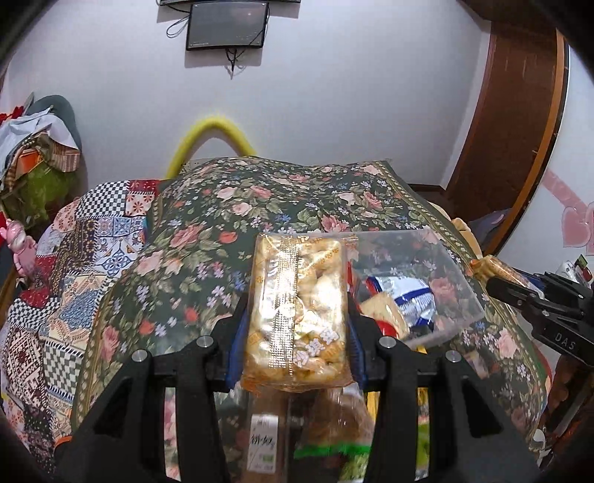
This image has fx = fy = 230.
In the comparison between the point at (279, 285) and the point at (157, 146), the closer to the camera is the point at (279, 285).
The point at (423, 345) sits 0.189 metres from the camera.
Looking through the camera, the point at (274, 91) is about 1.078 metres away.
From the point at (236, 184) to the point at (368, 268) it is 0.306 metres.
